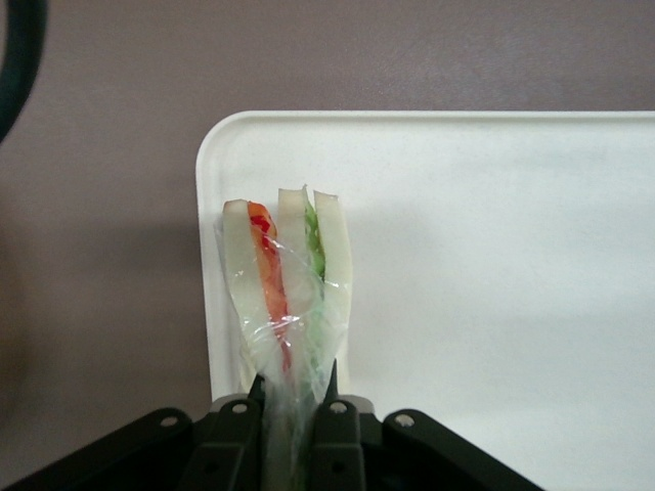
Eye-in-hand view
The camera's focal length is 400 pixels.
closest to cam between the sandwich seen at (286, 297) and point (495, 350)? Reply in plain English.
Going with the sandwich seen at (286, 297).
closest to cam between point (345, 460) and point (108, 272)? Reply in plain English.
Going with point (345, 460).
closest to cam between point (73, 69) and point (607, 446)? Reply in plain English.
Going with point (73, 69).
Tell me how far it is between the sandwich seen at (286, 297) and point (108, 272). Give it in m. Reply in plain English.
0.167 m or so.
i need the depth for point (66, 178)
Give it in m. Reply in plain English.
I'd say 0.244 m.
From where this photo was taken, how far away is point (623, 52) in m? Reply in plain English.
0.218 m or so.
